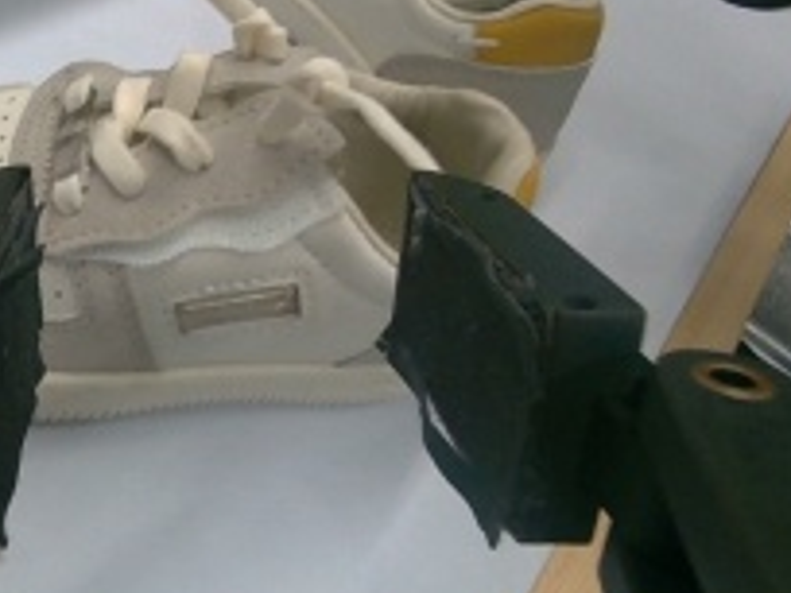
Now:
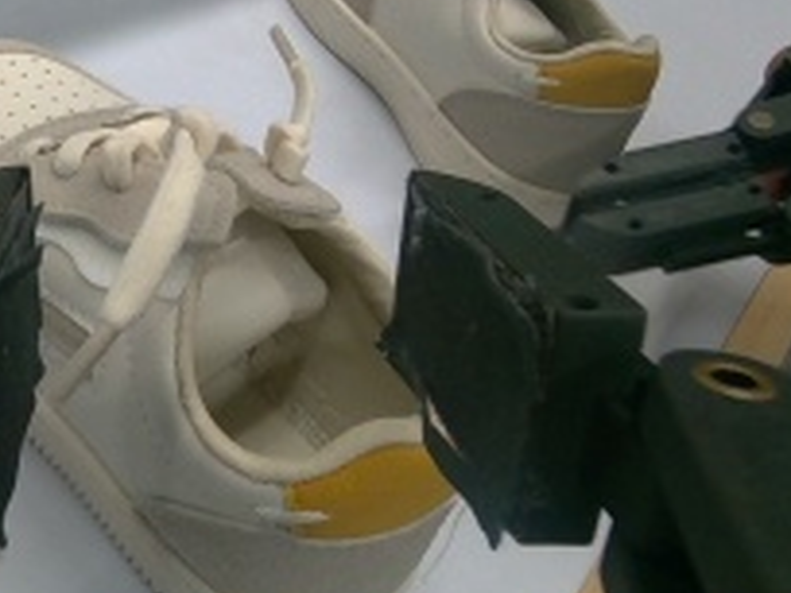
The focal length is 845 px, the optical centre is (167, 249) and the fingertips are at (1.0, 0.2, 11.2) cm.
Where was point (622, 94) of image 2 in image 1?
[565, 52]
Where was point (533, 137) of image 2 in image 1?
[473, 102]
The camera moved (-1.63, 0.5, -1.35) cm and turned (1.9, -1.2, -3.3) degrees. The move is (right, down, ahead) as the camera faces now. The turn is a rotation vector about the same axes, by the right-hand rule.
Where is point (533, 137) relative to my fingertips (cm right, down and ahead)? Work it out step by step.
Match in image 1: (473, 102)
Lens distortion: small
Without the rotation = (473, 102) rotated by (-1.9, 1.2, 3.3) degrees = (499, 148)
Shift in x = 499 - 533 = -34 px
Pixels from centre = 499 - 167 = 332 px
Depth = (focal length · move right - pixels from centre · move ahead) / shift = (845 · (-1.63) - 332 · (-1.35)) / (-34) = (-1377.35 - (-448.2)) / (-34) = -929.15 / (-34) = 27.3 cm
Right of the camera = (x - centre x) · depth / focal length = (533 - 167) · 27.3 / 845 = 11.8 cm
Down from the camera = (y - centre y) · depth / focal length = (137 - 249) · 27.3 / 845 = -3.6 cm
Offset = (right, down, depth) - fingertips = (11.8, -3.6, 27.3) - (1.0, 0.2, 11.2) = (10.8, -3.8, 16.1) cm
Between the fingers? no
